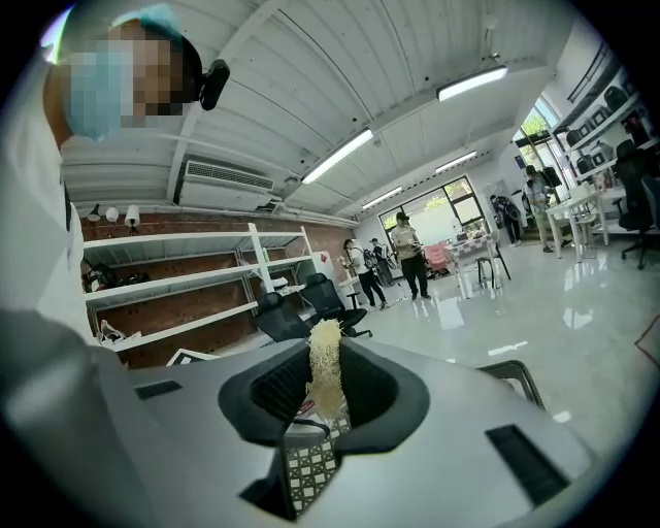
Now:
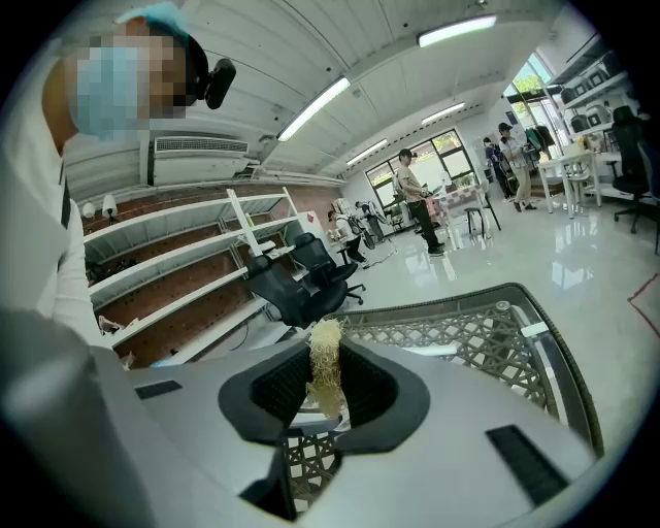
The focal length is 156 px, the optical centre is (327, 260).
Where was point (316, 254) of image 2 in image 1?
[325, 295]
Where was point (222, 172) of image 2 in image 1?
[245, 204]
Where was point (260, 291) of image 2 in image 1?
[266, 328]
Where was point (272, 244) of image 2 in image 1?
[284, 281]
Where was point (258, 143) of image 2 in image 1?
[283, 183]
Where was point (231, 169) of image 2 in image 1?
[254, 203]
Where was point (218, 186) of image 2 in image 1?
[240, 216]
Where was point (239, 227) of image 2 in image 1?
[255, 260]
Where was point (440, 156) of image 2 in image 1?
[452, 202]
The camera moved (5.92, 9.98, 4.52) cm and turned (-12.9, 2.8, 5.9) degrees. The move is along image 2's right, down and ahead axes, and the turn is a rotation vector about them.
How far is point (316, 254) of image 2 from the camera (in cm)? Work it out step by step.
In image 1: (325, 295)
Lens distortion: small
With the camera's turn undone = (325, 295) rotated by (12.9, -2.8, -5.9) degrees = (319, 260)
Shift in y = 260 - 254 = 6 px, too small to triangulate
Depth ~ 227.1 cm
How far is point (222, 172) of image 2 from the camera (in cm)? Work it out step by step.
In image 1: (245, 204)
Lens distortion: too large to triangulate
Depth ~ 194.0 cm
